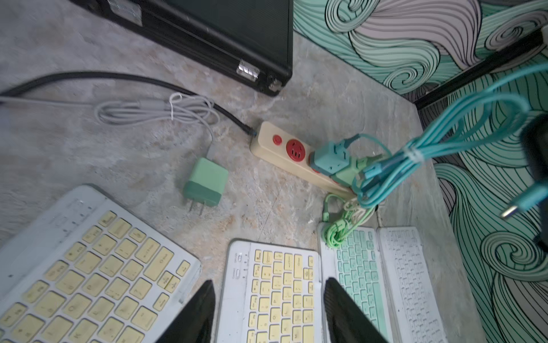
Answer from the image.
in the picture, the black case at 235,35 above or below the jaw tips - Above.
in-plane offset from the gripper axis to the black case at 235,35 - Left: 0.050 metres, up: 0.131 metres.
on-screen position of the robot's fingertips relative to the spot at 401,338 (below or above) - Above.
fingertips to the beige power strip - 0.220 metres.
